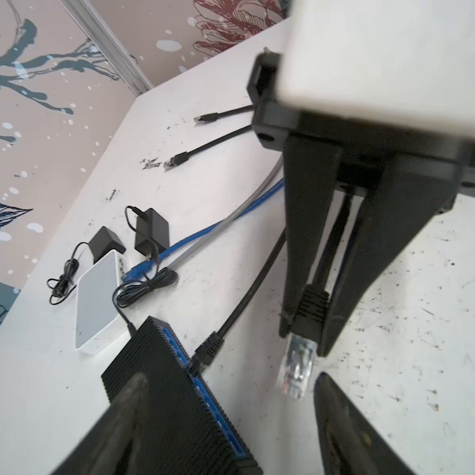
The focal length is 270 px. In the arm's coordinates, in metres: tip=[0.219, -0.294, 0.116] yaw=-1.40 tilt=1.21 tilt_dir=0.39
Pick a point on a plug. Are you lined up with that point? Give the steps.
Plug: at (297, 367)
Where the gripper would land, going straight down: (314, 419)
Offset right in the picture ≈ 0.021 m (measured parallel to the ground, though from here the point appears left of the landing spot)
Offset up in the picture ≈ 0.008 m
Picture right, in the arm's axes = (cos(yaw), sin(yaw)) = (cos(-1.40), sin(-1.40)) = (0.170, -0.985)
Picture up, in the arm's axes = (-sin(yaw), cos(yaw)) = (0.985, 0.170)
Move = offset right · picture right + offset up · picture up = 0.021 · (0.170, -0.985) + 0.008 · (0.985, 0.170) = (0.011, -0.019) m
Target = tip + move = (0.219, -0.294) + (0.011, -0.019) = (0.230, -0.313) m
Length of the move = √(0.011² + (-0.019)²) = 0.022 m
Lined up (within 0.02 m)? 0.022 ≥ 0.02, so no
